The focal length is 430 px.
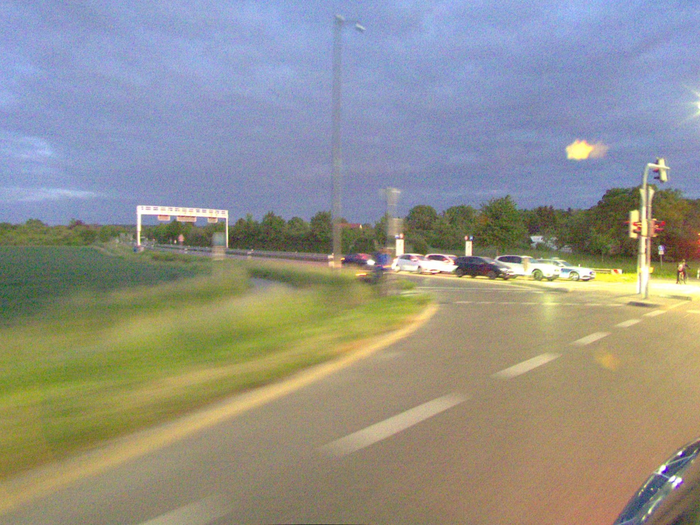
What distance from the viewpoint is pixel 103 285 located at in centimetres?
1975

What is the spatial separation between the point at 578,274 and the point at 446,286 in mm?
16614

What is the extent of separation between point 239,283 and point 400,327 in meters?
11.8

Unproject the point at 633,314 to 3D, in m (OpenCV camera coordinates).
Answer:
(7.45, 1.32, 12.05)

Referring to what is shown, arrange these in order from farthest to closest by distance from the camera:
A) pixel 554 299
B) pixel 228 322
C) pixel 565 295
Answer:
1. pixel 565 295
2. pixel 554 299
3. pixel 228 322

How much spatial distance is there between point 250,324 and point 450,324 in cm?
435

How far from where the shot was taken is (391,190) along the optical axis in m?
16.6

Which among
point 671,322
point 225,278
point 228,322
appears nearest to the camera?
point 228,322

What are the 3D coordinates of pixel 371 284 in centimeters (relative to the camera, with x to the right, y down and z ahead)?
(75, 74, 1544)

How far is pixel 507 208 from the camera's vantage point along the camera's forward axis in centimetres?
6099

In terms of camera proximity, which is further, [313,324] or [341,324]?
[313,324]

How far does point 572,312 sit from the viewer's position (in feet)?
40.3

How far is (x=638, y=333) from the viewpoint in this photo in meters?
8.91

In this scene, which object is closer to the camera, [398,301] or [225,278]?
[398,301]

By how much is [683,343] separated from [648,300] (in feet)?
28.0

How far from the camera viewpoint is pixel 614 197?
192 ft

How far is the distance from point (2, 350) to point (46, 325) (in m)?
1.35

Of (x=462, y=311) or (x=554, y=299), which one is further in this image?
(x=554, y=299)

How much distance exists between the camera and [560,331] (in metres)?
9.00

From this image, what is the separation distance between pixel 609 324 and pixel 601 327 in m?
0.63

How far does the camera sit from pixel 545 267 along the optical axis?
29.9 metres

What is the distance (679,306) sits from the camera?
47.3 feet

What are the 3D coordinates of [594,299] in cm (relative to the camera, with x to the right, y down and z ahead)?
(842, 123, 1571)
